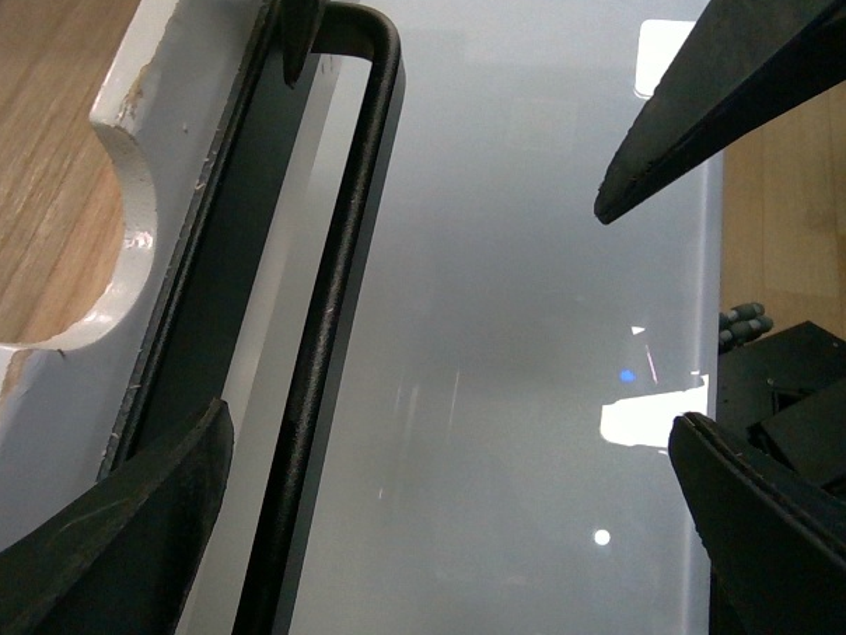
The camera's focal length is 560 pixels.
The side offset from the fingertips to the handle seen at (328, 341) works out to 22 millimeters left.
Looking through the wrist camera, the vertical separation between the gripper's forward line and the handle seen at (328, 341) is 9 millimeters up.
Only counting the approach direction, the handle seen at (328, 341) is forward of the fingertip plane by 14 millimeters.
